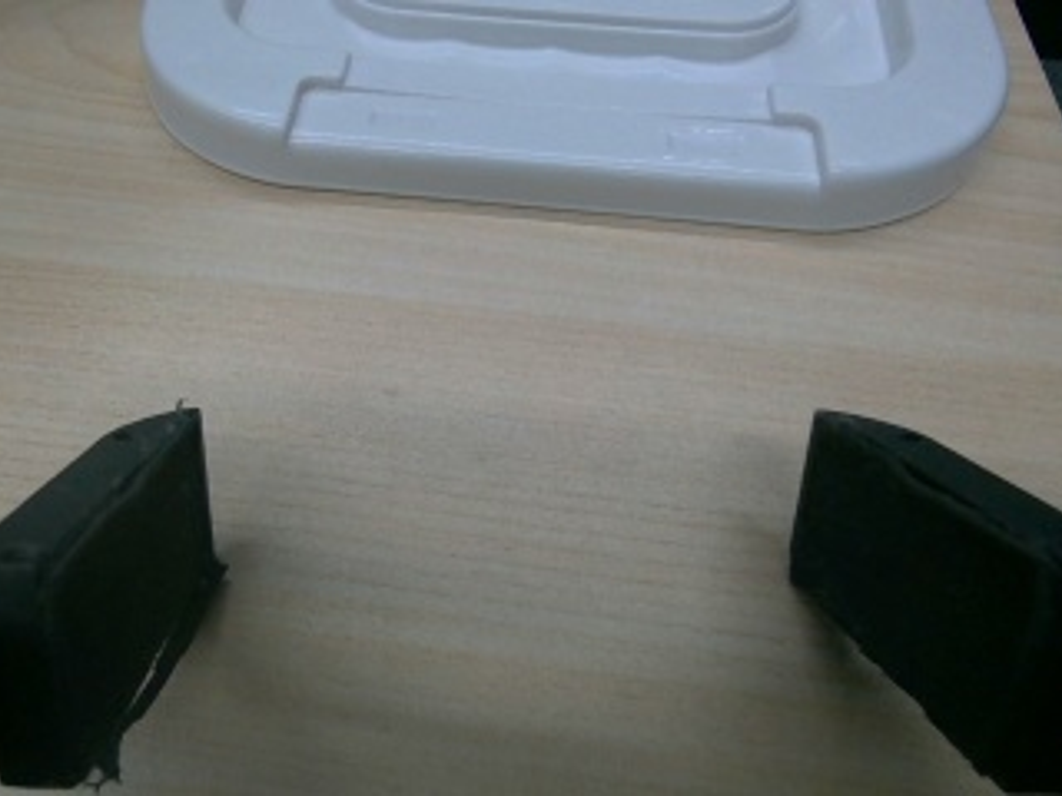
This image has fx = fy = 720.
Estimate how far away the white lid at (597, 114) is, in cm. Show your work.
Actual size ~ 15.1 cm
Edges: (160, 114), (997, 114)
Size in the image = 997 - 160 = 837 px
Depth = focal length * actual size / size in the image = 720 * 15.1 / 837 = 13.0 cm
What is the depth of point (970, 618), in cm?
6.4
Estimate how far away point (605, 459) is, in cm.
10.8
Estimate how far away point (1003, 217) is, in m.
0.131
